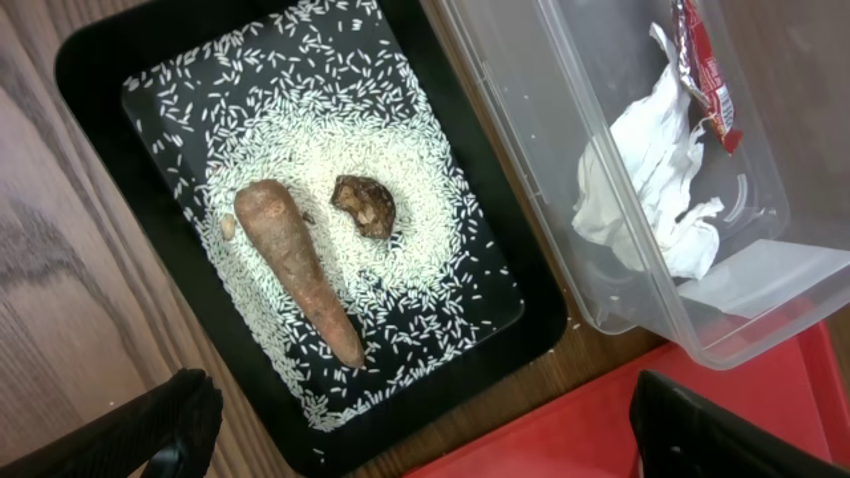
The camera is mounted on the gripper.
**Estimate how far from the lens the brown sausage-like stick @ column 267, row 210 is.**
around 9.2 inches

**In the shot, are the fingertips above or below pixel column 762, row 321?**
below

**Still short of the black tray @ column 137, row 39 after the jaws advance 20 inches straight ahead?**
no

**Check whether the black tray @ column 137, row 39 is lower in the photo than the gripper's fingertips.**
no

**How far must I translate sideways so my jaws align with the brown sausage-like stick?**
left 3.3 inches

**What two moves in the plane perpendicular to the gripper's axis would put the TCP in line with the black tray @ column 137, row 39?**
left 6.1 inches, then up 2.7 inches

